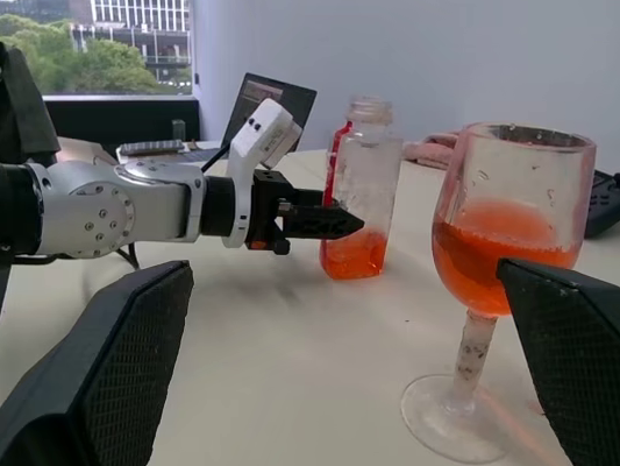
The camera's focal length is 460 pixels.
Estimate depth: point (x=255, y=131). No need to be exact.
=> About 14 in.
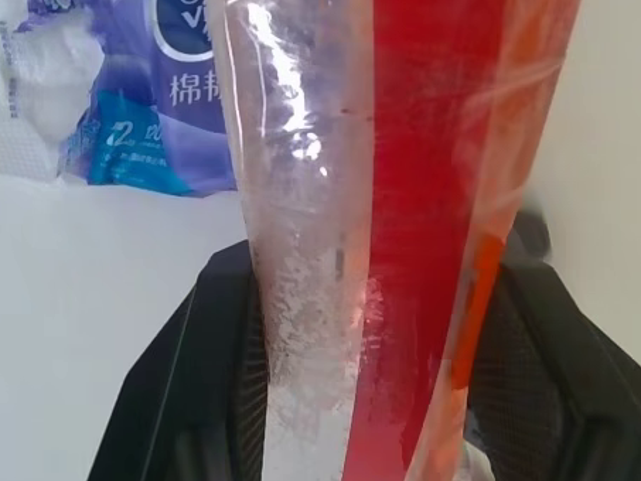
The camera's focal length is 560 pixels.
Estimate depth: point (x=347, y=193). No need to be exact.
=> About 3 in.
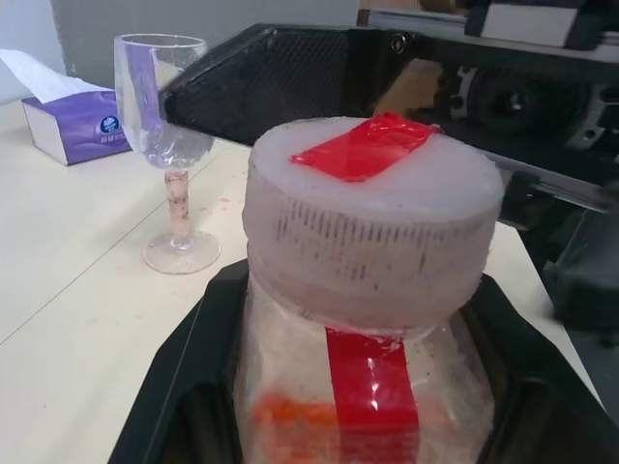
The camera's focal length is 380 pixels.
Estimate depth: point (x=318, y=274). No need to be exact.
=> About 2 in.
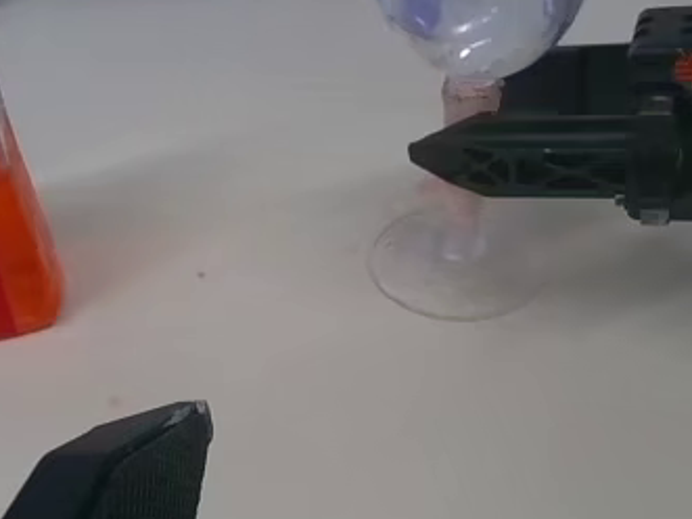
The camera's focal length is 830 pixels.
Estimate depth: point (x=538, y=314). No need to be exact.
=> About 11 in.
